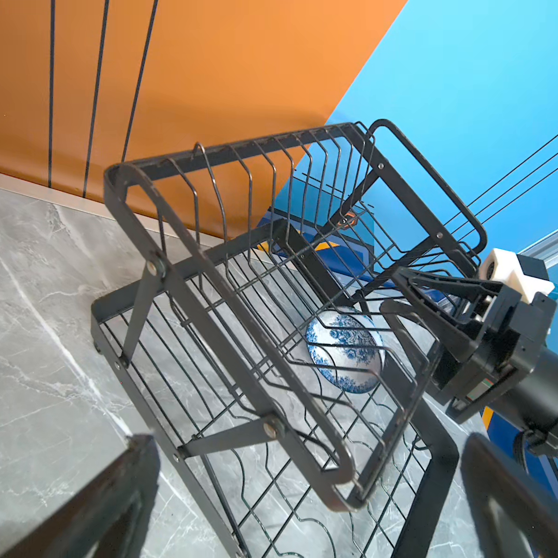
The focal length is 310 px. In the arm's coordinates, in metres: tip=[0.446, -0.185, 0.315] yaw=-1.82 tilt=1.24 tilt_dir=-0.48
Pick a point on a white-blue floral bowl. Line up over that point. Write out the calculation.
White-blue floral bowl: pixel (344, 328)
Spot straight below the gripper: (120, 524)
Offset right in the image: about 0.215 m
Offset up in the image: about 0.223 m
Image right, in the arm's axes = (cos(yaw), sin(yaw)) = (cos(-1.82), sin(-1.82)) = (-0.247, -0.969)
Image up, in the arm's axes = (-sin(yaw), cos(yaw)) = (0.969, -0.247)
Move = offset right * image right + offset up * image up = 0.215 * (-0.247, -0.969) + 0.223 * (0.969, -0.247) = (0.163, -0.263) m
Target = tip + move = (0.446, -0.185) + (0.163, -0.263) = (0.609, -0.448) m
Distance to move = sqrt(0.163^2 + (-0.263)^2) = 0.309 m
Already lined up (within 0.02 m)? 0.309 >= 0.02, so no
